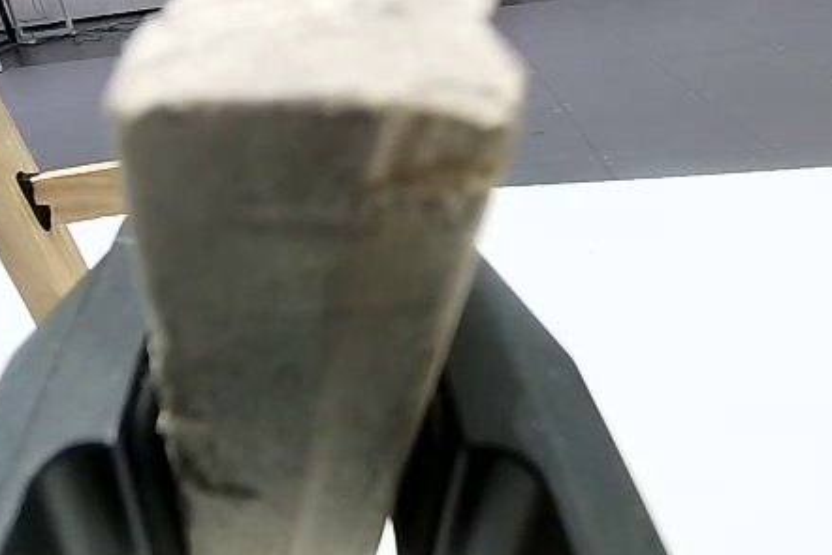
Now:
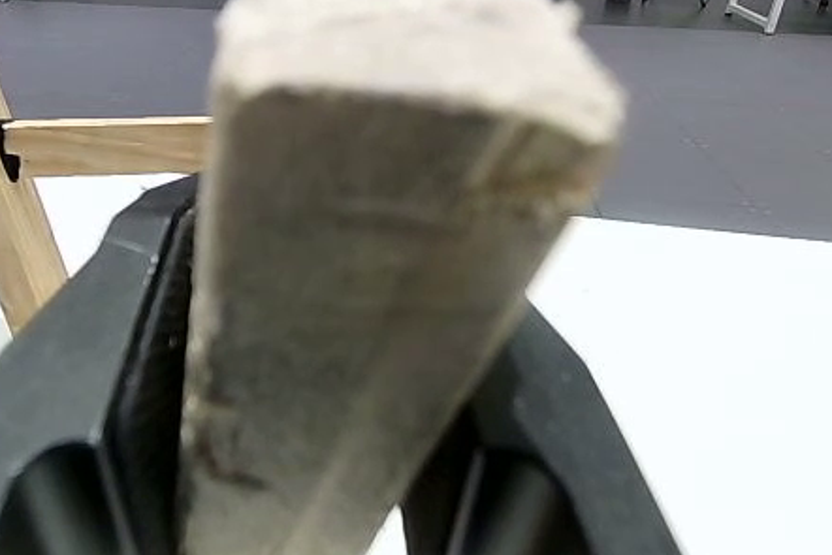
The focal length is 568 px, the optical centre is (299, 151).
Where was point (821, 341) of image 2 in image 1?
[821, 263]
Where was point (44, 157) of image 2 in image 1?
moved
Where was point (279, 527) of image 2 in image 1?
moved
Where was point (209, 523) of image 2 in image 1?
moved
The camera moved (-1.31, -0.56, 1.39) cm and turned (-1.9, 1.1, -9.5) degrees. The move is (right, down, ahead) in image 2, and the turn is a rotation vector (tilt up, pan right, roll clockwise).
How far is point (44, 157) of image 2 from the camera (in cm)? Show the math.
In image 1: it moved, so can't triangulate
Estimated depth ≈ 21.7 cm
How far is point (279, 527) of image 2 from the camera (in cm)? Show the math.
In image 1: it moved, so can't triangulate
Estimated depth ≈ 6.7 cm
